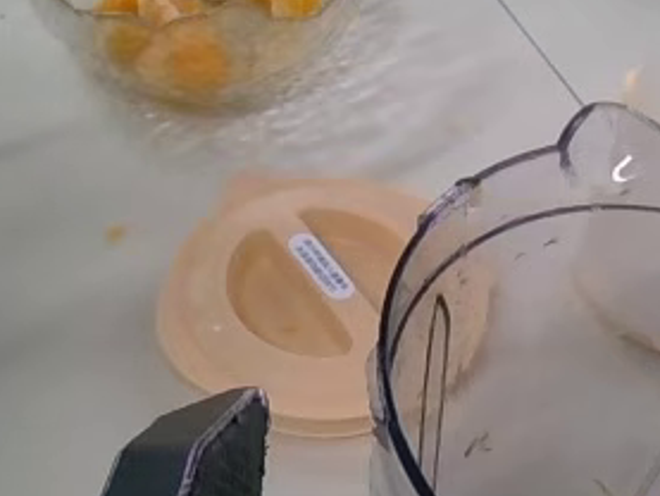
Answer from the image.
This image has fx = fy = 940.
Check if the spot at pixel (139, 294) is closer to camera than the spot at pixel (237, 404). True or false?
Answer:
false
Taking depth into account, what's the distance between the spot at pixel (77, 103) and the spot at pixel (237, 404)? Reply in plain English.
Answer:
The spot at pixel (77, 103) and the spot at pixel (237, 404) sit about 38.9 cm from each other.
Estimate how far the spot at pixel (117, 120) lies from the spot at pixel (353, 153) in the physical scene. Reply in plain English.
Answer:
distance from the spot at pixel (353, 153) to the spot at pixel (117, 120) is roughly 11.0 cm
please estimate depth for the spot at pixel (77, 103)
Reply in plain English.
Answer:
The spot at pixel (77, 103) lies at roughly 45.6 cm from the camera.
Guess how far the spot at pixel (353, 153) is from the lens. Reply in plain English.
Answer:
Seen from the camera, the spot at pixel (353, 153) lies at a depth of 43.8 cm.
